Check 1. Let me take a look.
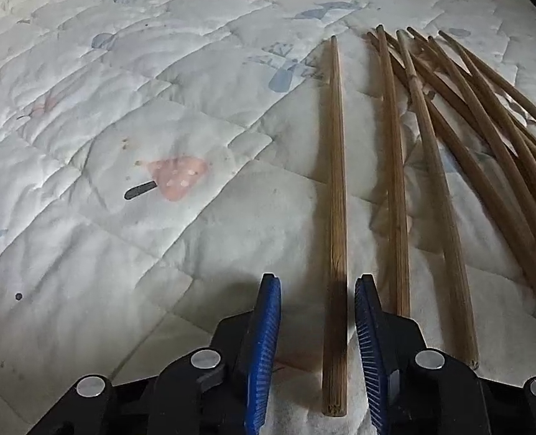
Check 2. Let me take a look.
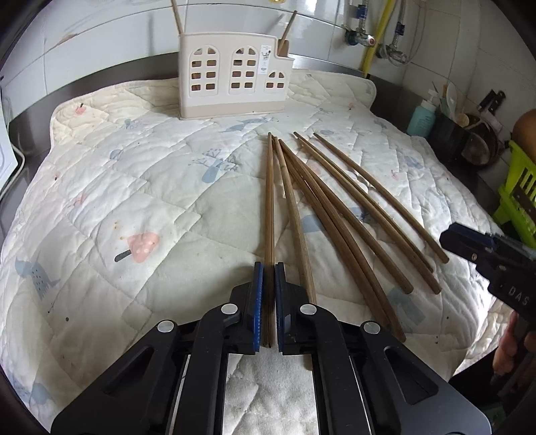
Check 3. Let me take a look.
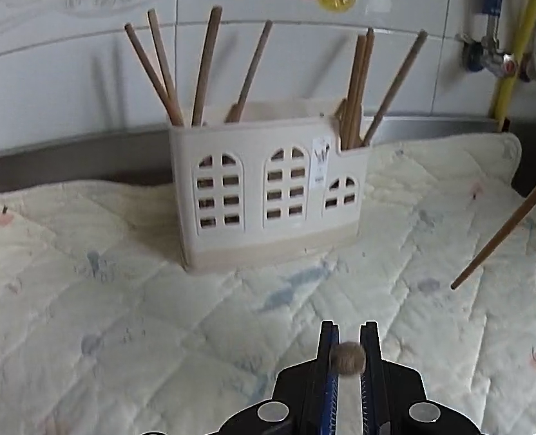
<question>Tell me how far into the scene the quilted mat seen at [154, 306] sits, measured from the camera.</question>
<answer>Approx. 0.336 m.</answer>
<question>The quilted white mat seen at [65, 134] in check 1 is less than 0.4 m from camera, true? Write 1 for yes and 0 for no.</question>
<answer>1</answer>
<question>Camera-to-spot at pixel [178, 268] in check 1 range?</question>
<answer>Approx. 0.136 m.</answer>
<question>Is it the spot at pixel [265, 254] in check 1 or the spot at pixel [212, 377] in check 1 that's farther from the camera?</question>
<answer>The spot at pixel [265, 254] in check 1.</answer>
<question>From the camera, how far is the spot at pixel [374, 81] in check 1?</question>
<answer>Approx. 0.220 m.</answer>
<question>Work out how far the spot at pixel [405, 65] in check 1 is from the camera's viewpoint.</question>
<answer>Approx. 0.228 m.</answer>
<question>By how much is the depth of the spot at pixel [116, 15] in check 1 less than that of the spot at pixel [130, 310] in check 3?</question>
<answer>0.053 m.</answer>
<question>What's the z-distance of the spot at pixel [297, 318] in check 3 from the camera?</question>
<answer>Approx. 0.323 m.</answer>
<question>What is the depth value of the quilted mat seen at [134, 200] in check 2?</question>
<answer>Approx. 0.151 m.</answer>
